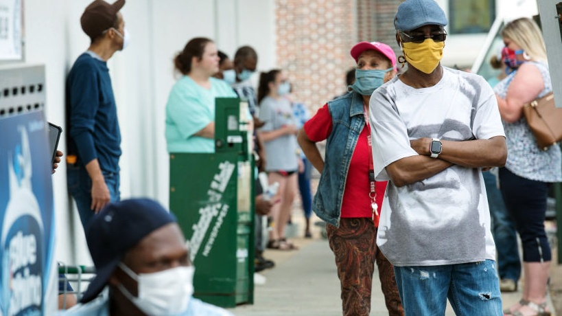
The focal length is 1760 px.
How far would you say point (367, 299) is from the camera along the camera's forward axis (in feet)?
29.1

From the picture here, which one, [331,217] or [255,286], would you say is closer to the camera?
[331,217]

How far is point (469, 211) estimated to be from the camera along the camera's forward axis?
6.79m

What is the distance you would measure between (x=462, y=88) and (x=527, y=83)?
15.0 ft

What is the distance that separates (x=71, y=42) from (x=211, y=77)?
3.02m

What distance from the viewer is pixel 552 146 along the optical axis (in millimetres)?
11473

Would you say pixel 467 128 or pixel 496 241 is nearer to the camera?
pixel 467 128

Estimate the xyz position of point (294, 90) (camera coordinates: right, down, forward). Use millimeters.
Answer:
(238, -1174, 30496)

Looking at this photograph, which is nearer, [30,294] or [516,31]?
[30,294]

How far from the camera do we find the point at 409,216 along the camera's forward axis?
6834mm

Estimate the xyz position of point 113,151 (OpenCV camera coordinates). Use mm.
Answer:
(-1053, -41, 11048)

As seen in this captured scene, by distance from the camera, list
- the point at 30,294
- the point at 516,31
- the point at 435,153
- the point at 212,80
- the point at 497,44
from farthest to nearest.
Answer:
the point at 497,44, the point at 212,80, the point at 516,31, the point at 435,153, the point at 30,294

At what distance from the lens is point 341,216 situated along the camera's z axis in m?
9.01

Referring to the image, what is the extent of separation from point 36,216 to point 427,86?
271cm

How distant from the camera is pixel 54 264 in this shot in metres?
4.80

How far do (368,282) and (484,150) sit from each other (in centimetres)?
221

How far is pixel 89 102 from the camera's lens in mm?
10749

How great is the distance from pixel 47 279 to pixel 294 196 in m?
15.1

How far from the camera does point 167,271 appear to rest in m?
4.23

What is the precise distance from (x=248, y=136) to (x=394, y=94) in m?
5.79

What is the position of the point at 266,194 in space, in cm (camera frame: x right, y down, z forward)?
(-14, 35, 1651)

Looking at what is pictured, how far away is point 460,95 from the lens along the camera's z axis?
272 inches

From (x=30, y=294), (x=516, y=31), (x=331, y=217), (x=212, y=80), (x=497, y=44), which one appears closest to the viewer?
(x=30, y=294)
